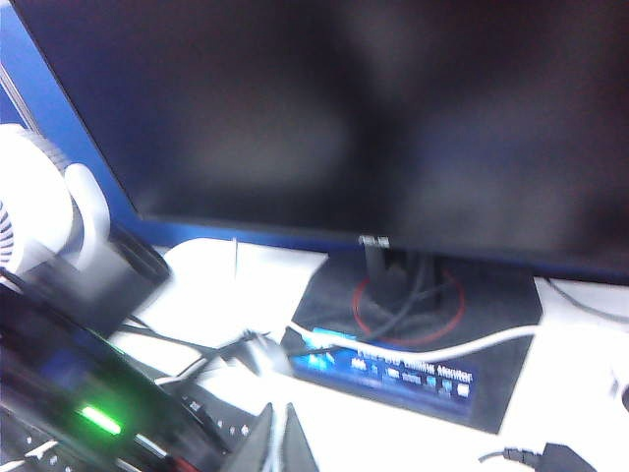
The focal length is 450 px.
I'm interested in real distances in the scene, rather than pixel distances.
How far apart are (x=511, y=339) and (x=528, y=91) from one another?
10.48 inches

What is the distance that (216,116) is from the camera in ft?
1.23

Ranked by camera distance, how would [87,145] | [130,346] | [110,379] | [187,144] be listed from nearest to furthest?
[110,379]
[187,144]
[130,346]
[87,145]

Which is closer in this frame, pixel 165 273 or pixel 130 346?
pixel 165 273

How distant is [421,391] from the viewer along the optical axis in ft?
1.36

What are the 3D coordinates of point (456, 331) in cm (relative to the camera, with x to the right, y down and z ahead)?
(14.0, 10.0, 45.9)

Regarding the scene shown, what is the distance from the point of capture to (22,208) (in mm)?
563

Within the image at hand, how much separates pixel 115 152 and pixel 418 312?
14.33 inches

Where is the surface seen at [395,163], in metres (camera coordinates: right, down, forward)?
(0.056, -0.053, 0.331)

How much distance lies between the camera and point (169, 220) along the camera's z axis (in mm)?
517

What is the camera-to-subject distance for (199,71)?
1.155 ft

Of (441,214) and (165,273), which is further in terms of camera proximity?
(441,214)

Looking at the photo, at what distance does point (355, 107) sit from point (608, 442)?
0.31 m

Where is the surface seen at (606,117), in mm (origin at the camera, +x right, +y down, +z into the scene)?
(162, -66, 253)

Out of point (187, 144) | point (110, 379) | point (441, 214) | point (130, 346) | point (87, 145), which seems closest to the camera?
point (110, 379)

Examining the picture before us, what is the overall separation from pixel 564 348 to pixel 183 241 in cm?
58.8

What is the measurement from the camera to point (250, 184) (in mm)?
415

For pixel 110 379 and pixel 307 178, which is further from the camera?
pixel 307 178

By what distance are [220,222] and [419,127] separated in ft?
0.83

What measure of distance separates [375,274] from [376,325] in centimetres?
5.7

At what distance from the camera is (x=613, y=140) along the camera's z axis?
0.851 ft

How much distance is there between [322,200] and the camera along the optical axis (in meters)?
0.39

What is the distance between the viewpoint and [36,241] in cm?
58.9
